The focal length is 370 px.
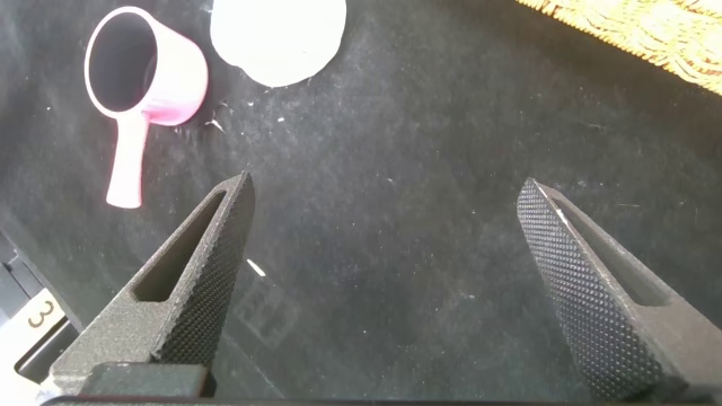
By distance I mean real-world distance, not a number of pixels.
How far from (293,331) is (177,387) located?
0.238 meters

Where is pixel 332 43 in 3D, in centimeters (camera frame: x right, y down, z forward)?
(-2.0, -12.6, 28.2)

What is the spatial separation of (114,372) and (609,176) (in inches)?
9.71

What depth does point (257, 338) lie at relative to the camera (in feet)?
0.995

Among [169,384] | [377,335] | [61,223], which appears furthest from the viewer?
[61,223]

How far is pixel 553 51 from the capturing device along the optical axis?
225 mm

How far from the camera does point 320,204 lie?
0.284m

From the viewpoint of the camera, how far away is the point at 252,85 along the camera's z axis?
1.015ft

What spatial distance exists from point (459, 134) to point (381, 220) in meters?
0.080

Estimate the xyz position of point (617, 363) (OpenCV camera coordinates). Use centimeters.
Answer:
(5.2, 3.2, 7.3)

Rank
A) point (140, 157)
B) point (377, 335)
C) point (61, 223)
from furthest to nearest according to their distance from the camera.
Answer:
point (61, 223)
point (140, 157)
point (377, 335)

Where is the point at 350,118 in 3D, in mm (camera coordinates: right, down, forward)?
(-6, -66, 276)

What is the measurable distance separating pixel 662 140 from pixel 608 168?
3.0cm

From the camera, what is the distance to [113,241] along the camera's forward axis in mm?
367

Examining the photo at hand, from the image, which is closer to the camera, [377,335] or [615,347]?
[615,347]

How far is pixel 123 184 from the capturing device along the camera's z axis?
27.8cm

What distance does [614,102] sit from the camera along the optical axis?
213mm

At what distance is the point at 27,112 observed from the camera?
1.370ft

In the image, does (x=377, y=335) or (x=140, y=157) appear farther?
(x=140, y=157)

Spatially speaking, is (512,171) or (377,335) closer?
(512,171)

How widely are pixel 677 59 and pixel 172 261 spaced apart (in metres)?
0.256

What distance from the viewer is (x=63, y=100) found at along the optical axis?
0.396m

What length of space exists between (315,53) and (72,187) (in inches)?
12.12
